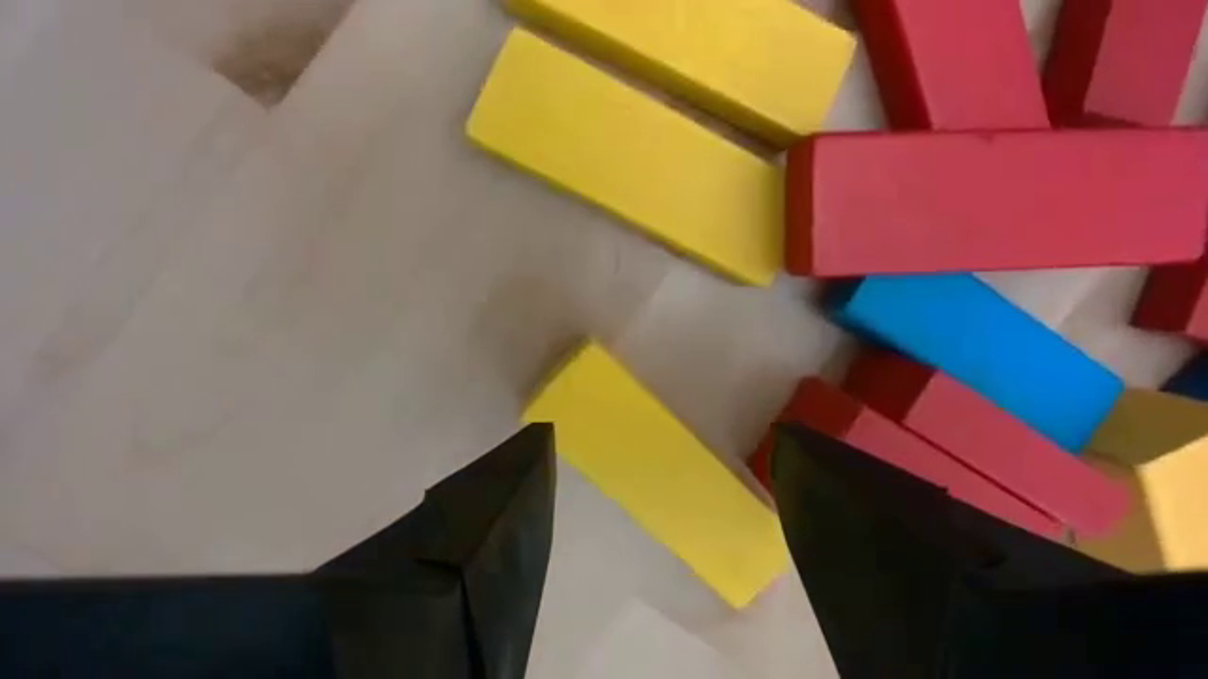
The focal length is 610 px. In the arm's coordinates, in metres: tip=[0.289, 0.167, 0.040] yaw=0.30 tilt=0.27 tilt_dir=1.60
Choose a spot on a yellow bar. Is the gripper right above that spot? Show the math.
Yellow bar: at (663, 470)
Going straight down, the gripper lands at: (642, 410)
Gap right in the image ≈ 0.005 m
Gap up in the image ≈ -0.014 m
Image right, in the arm's axes = (cos(yaw), sin(yaw)) = (cos(0.30), sin(0.30)) = (0.955, 0.296)
Image up, in the arm's axes = (-sin(yaw), cos(yaw)) = (-0.296, 0.955)
Move = gap right · image right + gap up · image up = 0.005 · (0.955, 0.296) + (-0.014) · (-0.296, 0.955) = (0.009, -0.012) m
Target = tip + move = (0.289, 0.167) + (0.009, -0.012) = (0.298, 0.155) m
Length of the move = √(0.009² + (-0.012)²) = 0.015 m
Lined up (within 0.02 m)? 0.015 < 0.02, so yes
